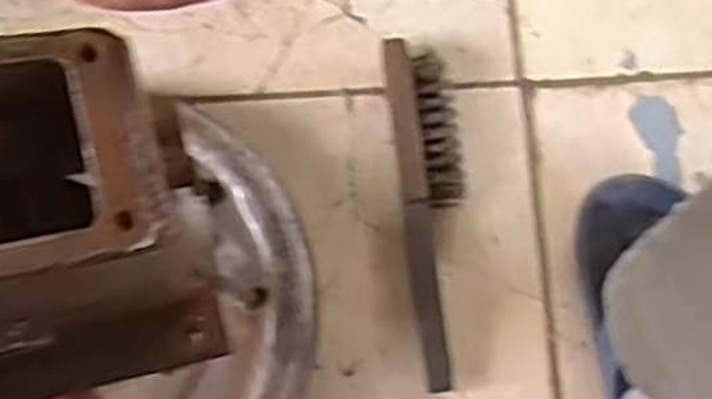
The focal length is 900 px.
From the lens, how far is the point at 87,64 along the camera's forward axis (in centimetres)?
20.1

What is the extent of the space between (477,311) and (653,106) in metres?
0.19

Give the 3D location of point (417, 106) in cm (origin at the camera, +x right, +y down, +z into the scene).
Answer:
(4.1, -6.3, 60.5)

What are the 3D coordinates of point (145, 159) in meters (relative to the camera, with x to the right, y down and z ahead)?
(-0.048, -0.009, 0.203)

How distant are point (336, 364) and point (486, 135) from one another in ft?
0.61

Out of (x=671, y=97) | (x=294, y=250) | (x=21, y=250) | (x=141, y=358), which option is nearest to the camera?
(x=21, y=250)

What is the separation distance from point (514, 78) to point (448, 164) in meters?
0.09

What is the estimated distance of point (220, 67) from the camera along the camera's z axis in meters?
0.64

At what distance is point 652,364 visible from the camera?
0.44 m

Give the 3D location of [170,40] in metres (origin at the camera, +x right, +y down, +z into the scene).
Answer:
(-0.134, -0.115, 0.644)

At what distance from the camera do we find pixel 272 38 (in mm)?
646

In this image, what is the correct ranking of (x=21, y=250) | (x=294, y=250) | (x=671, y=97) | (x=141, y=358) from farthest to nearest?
(x=671, y=97) > (x=294, y=250) > (x=141, y=358) > (x=21, y=250)

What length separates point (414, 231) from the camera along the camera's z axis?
59.9 centimetres

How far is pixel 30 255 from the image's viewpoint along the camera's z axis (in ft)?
0.61

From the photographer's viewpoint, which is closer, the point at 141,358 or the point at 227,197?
the point at 141,358

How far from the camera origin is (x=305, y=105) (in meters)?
0.63

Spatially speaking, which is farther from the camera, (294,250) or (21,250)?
(294,250)

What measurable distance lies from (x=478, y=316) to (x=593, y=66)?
0.653ft

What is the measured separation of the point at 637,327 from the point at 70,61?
32.6cm

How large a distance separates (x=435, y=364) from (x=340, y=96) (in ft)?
0.65

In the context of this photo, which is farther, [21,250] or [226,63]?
[226,63]

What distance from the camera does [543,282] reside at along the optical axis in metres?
0.61

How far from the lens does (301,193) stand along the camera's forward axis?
610 mm
